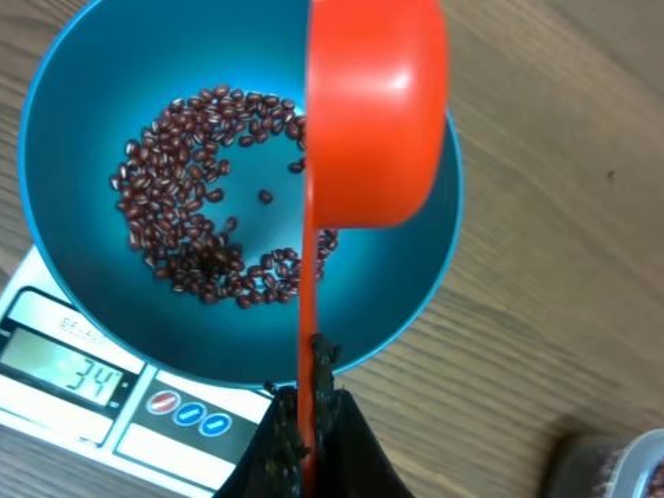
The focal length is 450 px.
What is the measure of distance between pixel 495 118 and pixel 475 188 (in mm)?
60

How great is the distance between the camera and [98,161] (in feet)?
0.62

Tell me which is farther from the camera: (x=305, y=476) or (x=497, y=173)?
(x=497, y=173)

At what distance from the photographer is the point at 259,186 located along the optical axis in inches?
9.04

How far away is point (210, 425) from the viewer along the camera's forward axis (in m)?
0.23

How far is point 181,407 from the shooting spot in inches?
8.86

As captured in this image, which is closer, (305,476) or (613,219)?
(305,476)

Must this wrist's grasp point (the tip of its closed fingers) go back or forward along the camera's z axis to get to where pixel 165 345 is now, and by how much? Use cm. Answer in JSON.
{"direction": "forward", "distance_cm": 6.9}

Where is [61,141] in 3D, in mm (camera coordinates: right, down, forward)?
(-100, -40, 163)

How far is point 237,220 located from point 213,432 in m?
0.11

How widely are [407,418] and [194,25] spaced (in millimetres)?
247

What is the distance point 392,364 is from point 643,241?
0.25 meters

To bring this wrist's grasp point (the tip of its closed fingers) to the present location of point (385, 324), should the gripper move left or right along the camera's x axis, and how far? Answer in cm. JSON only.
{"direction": "right", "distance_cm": 2.3}

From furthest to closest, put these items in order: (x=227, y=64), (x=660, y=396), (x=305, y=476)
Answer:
(x=660, y=396), (x=227, y=64), (x=305, y=476)

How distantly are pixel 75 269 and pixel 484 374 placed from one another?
0.844 feet

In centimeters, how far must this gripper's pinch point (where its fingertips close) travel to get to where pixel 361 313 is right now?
10.6

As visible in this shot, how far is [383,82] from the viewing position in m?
0.09

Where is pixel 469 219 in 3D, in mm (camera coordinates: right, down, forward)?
(97, -21, 317)

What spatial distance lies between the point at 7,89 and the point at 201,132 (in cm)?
11.3

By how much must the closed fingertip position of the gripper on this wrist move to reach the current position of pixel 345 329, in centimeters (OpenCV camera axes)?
(0.7, 0.0, 9.9)

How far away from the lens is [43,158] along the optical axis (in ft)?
0.50

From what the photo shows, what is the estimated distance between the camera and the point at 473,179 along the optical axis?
1.057ft

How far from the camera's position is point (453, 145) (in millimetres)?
193

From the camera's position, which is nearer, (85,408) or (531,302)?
(85,408)

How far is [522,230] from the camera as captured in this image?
330mm

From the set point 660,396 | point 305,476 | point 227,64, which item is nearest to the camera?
point 305,476

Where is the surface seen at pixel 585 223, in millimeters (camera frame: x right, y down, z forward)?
(198, -20, 351)
